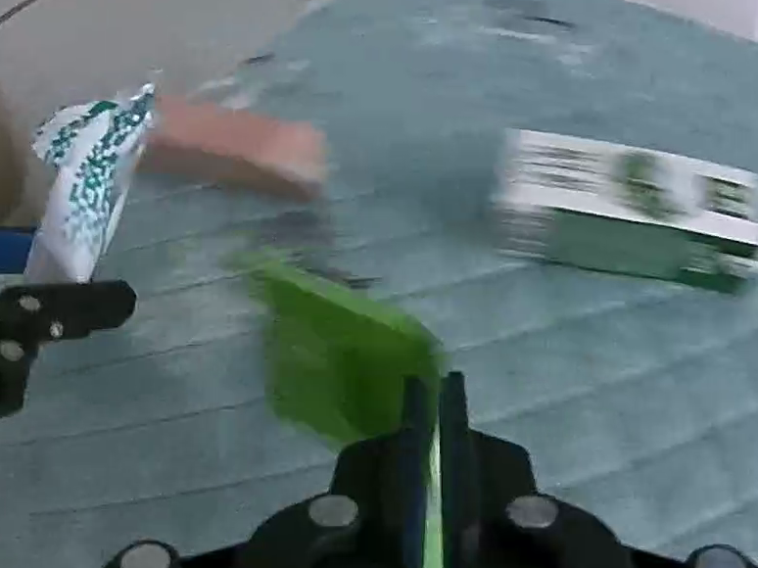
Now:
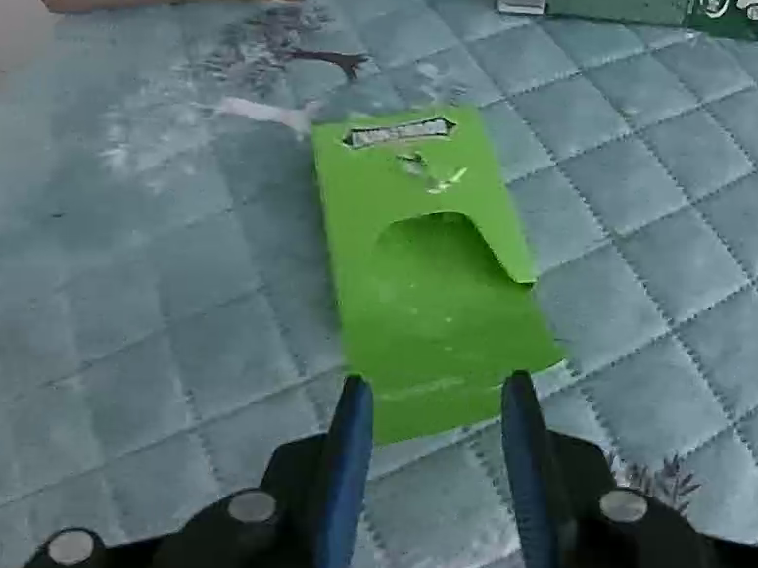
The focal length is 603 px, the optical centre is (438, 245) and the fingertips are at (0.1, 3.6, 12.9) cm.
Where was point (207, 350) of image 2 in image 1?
[194, 518]
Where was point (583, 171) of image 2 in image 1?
[535, 427]
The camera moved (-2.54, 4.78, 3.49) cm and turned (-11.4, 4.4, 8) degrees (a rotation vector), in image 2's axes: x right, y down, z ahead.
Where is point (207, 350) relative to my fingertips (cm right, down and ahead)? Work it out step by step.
Same point in image 1: (194, 518)
Lens distortion: too large to triangulate
Estimated depth ≈ 18.4 cm
Right of the camera ≈ -7.6 cm
Down from the camera ≈ 3.4 cm
From the fingertips = (right, down, depth) - fingertips = (-7.6, 3.4, 18.4) - (0.1, 3.6, 12.9) = (-7.7, -0.2, 5.5) cm
Would closing now pinch that exact spot? no
